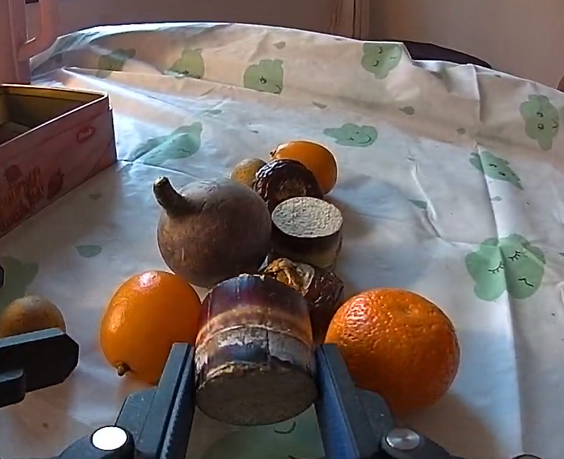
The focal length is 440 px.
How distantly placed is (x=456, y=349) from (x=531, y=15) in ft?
8.139

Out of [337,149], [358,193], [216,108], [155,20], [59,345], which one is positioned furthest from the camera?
[155,20]

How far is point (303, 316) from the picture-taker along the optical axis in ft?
0.384

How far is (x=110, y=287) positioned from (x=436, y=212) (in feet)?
0.626

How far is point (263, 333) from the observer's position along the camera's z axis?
10.4 cm

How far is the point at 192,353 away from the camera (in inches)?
4.39

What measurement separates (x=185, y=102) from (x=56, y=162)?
0.184 m

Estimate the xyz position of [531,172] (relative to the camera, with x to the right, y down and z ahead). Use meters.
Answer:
(0.219, -0.051, 0.334)

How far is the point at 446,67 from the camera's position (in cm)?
41.9

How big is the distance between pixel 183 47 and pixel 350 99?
203 millimetres

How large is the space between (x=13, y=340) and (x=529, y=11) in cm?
256.8

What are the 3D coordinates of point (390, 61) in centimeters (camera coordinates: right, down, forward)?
(11.5, -17.4, 41.9)

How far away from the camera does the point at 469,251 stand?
0.222 meters

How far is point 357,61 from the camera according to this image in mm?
424

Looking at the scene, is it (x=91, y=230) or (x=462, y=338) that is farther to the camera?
(x=91, y=230)

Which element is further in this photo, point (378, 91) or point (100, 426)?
point (378, 91)

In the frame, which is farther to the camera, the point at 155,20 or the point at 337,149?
the point at 155,20

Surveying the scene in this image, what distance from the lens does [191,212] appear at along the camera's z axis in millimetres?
165

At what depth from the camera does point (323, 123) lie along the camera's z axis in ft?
1.241

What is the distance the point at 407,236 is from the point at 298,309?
13.2cm

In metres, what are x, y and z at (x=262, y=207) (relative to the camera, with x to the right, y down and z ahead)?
(-0.008, -0.009, 0.178)

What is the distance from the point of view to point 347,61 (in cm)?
42.5

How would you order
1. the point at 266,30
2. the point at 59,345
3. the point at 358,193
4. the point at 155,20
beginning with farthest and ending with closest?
the point at 155,20 → the point at 266,30 → the point at 358,193 → the point at 59,345
